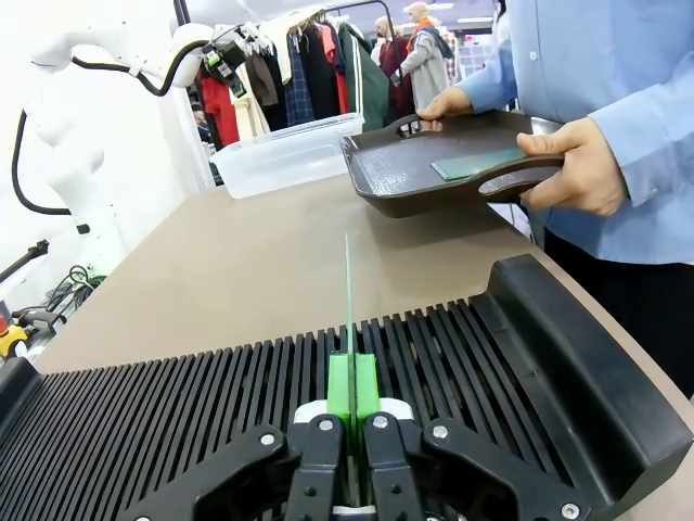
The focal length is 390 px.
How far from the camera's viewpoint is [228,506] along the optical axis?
3.28 inches

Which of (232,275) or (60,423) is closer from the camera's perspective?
(60,423)

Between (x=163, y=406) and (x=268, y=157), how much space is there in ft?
1.974

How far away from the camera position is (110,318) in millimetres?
416

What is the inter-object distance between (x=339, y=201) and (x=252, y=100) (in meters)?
1.462

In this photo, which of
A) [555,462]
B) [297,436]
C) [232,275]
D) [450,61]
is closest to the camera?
[297,436]

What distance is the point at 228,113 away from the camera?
6.217 ft

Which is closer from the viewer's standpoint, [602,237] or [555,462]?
[555,462]

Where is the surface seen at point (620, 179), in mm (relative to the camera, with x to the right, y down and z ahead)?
(234, -77, 273)

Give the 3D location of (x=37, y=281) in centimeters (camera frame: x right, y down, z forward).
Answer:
(-103.6, 4.1, 101.8)

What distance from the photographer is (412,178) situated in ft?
1.505

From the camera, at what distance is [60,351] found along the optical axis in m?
0.363

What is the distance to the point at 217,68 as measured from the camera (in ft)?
2.502

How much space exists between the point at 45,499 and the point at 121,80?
2059 mm

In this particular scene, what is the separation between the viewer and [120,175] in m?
1.800

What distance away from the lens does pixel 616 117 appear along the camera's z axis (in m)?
0.262

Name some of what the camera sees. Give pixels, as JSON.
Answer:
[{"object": "PCB", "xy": [349, 304]}]

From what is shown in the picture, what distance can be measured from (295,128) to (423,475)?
89.4 cm
